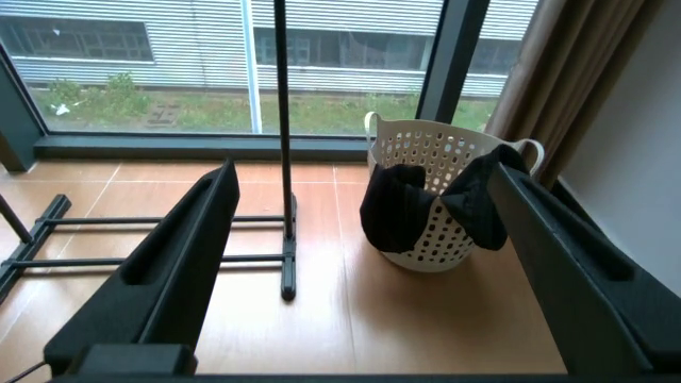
what is distance of the point at (529, 72) to the camera
~0.763 m.
what is distance of the point at (679, 76) to the camera
~0.643 m.
what is distance of the point at (649, 126) to the camera
~0.707 m.
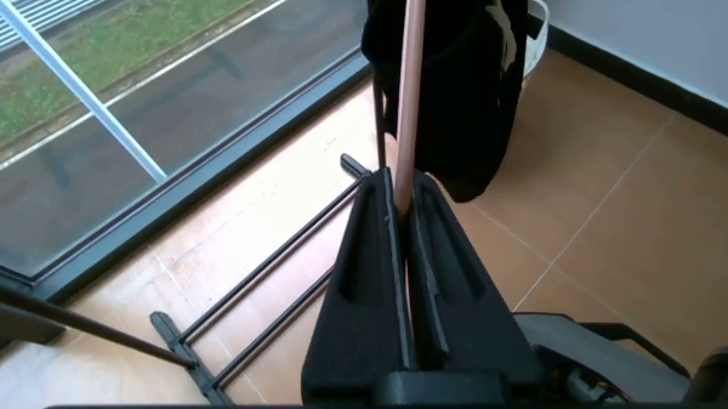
what is distance of the point at (283, 345) to the camera
~1.083 m.
what is distance of the point at (720, 170) to the camera
~1.241 m.
what is distance of the point at (572, 228) to the camera
~1.183 m.
